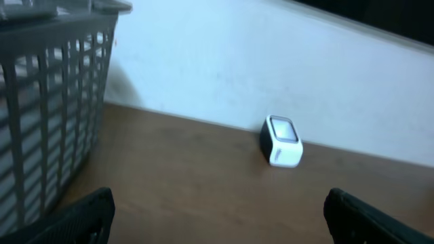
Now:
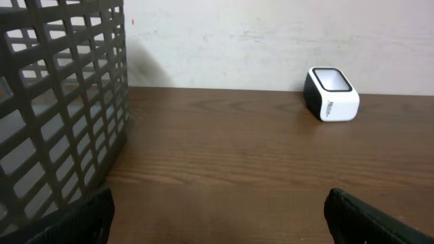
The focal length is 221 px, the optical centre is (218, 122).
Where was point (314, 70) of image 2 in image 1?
[271, 118]
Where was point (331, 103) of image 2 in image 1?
[280, 150]
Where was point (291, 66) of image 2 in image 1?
[254, 109]
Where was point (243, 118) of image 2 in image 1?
[203, 152]
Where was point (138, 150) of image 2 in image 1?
[100, 172]
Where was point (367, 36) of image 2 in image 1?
[317, 96]
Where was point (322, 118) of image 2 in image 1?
[271, 163]
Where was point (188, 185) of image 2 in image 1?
[143, 213]
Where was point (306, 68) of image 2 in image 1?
[265, 114]
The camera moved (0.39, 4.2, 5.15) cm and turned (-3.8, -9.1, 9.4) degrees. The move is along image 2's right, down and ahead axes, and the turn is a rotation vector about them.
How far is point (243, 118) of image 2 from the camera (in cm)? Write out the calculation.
Same point in image 1: (203, 152)
Lens distortion: small
Corrected for the turn = (203, 152) rotated by (3.8, 9.1, -9.4) degrees = (242, 136)
Parallax in y = 136 − 118 = 18 px
Pixels from centre = 136 − 122 = 14 px
Depth = (focal length × move down − pixels from centre × move ahead) ÷ parallax = (221 × 4.2 − 14 × 5.15) ÷ 18 = (928.2 − 72.1) ÷ 18 = 856.1 ÷ 18 = 47.6 cm
